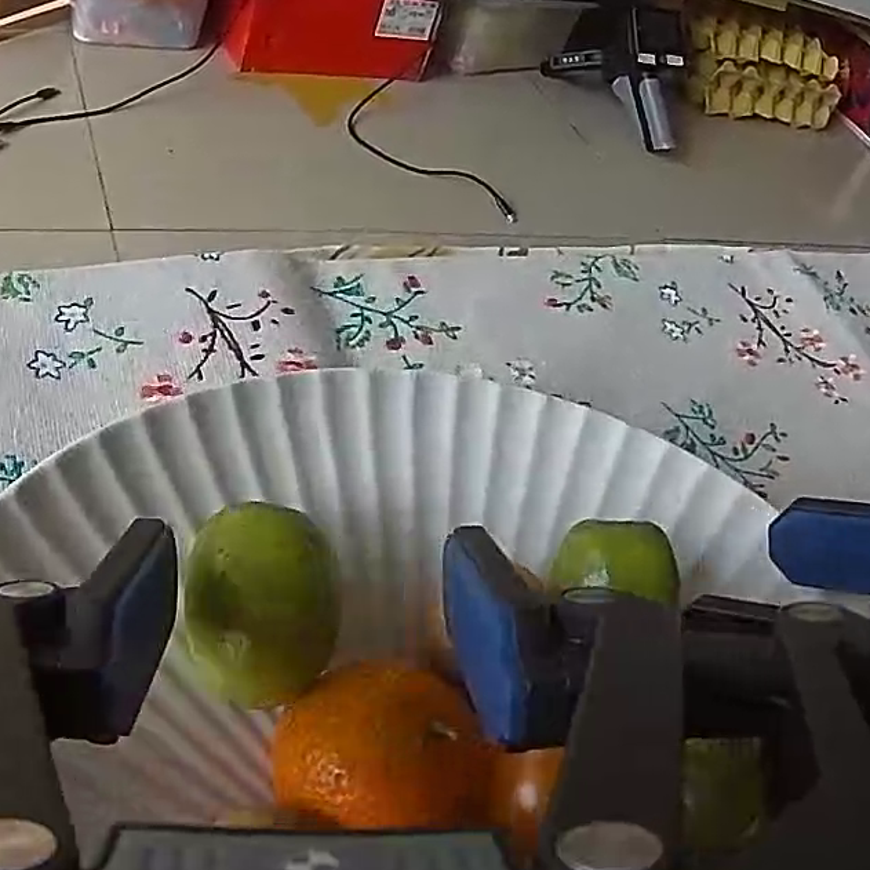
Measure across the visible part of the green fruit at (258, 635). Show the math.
Actual span ≈ 3.5 cm
Opposite edges: (254, 709), (266, 501)
Apparent span = sqrt((266 - 254)^2 + (709 - 501)^2) = 208 px
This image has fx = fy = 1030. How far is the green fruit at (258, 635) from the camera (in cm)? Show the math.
Depth = focal length * actual span / apparent span = 1030 * 3.5 / 208 = 17.3 cm
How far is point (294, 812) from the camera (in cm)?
15.0
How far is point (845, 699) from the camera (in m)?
0.075
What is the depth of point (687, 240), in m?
1.063
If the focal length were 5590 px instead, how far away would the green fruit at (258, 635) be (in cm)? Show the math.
Depth = focal length * actual span / apparent span = 5590 * 3.5 / 208 = 94.1 cm
